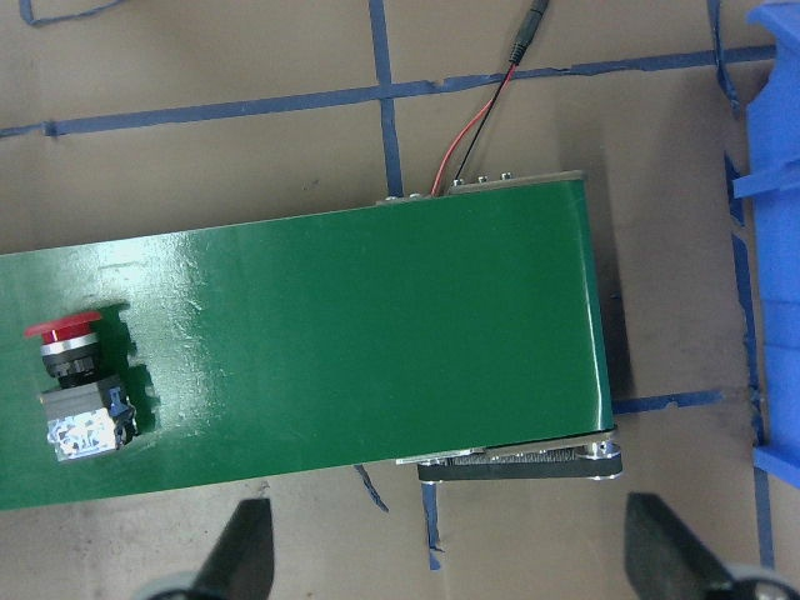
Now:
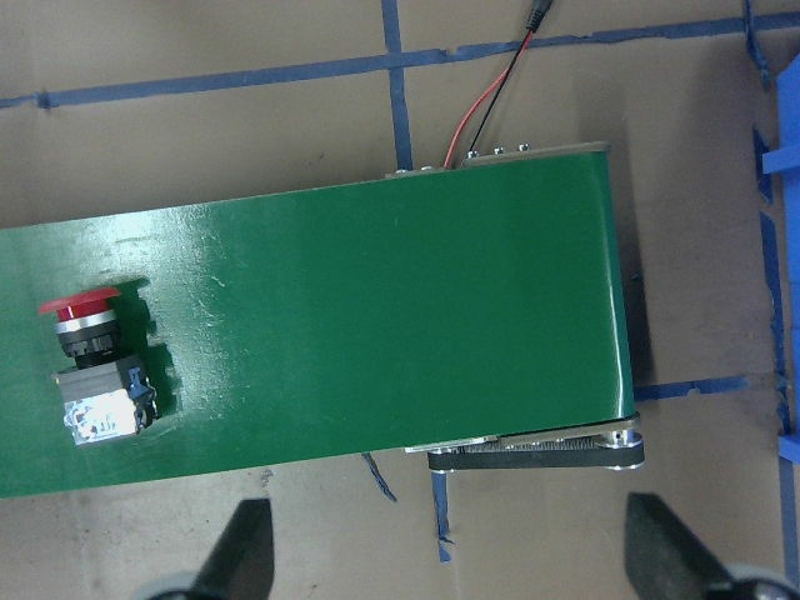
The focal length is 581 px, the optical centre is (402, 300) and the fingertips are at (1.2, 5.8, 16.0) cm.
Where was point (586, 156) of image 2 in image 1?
[565, 184]
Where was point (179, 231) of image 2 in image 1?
[158, 258]
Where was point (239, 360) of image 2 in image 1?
[215, 380]
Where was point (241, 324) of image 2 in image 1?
[217, 345]
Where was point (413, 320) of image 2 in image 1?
[396, 339]
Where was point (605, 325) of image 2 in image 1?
[584, 342]
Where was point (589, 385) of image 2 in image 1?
[569, 399]
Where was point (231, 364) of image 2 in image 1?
[208, 383]
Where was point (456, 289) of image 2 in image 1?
[440, 310]
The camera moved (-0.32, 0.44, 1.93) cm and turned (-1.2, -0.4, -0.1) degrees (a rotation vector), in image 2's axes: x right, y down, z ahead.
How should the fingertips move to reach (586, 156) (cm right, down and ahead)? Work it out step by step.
Same point in image 1: (565, 184)
Lens distortion: small
Without the rotation = (565, 184) rotated by (1.2, 0.4, 0.1) degrees = (570, 171)
Disparity in x = 570 - 586 = -16 px
Pixels from centre = 570 - 402 = 168 px
Depth = (focal length * move right - pixels from centre * move ahead) / disparity = (581 * (-0.32) - 168 * 1.93) / (-16) = (-185.92 - 324.24) / (-16) = -510.16 / (-16) = 31.9 cm
Right of the camera = (x - centre x) * depth / focal length = (586 - 402) * 31.9 / 581 = 10.1 cm
Down from the camera = (y - centre y) * depth / focal length = (156 - 300) * 31.9 / 581 = -7.9 cm
From the fingertips = (right, down, depth) - fingertips = (10.1, -7.9, 31.9) - (1.2, 5.8, 16.0) = (8.9, -13.7, 15.9) cm
Between the fingers? no
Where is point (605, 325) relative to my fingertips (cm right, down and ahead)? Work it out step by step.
Same point in image 1: (584, 342)
Lens distortion: small
Without the rotation = (584, 342) rotated by (1.2, 0.4, 0.1) degrees = (588, 330)
Disparity in x = 588 - 605 = -17 px
Pixels from centre = 588 - 402 = 186 px
Depth = (focal length * move right - pixels from centre * move ahead) / disparity = (581 * (-0.32) - 186 * 1.93) / (-17) = (-185.92 - 358.98) / (-17) = -544.9 / (-17) = 32.1 cm
Right of the camera = (x - centre x) * depth / focal length = (605 - 402) * 32.1 / 581 = 11.2 cm
Down from the camera = (y - centre y) * depth / focal length = (325 - 300) * 32.1 / 581 = 1.4 cm
From the fingertips = (right, down, depth) - fingertips = (11.2, 1.4, 32.1) - (1.2, 5.8, 16.0) = (10.0, -4.4, 16.1) cm
Between the fingers? no
